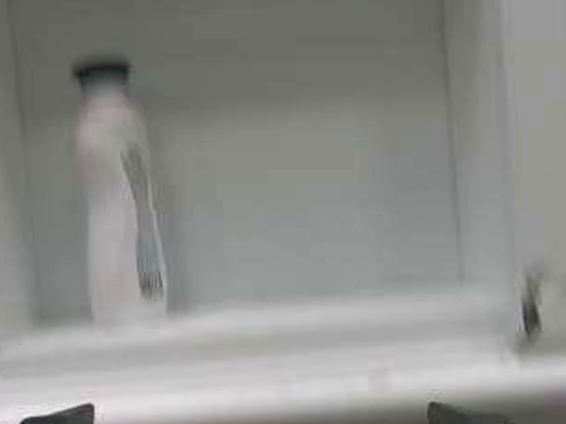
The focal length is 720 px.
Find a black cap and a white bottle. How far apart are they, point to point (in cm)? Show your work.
Black cap: pixel (95, 68), depth: about 36.6 cm
White bottle: pixel (126, 260), depth: about 36.5 cm
Difference in the image plane: about 9.9 cm
Depth difference = 36.6 - 36.5 = 0.1 cm
Straight-line distance = sqrt(difference in the image plane^2 + depth difference^2) = sqrt(9.9^2 + 0.1^2) = 9.9 cm
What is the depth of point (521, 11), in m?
0.318
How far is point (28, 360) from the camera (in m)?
0.336
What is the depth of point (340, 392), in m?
0.305
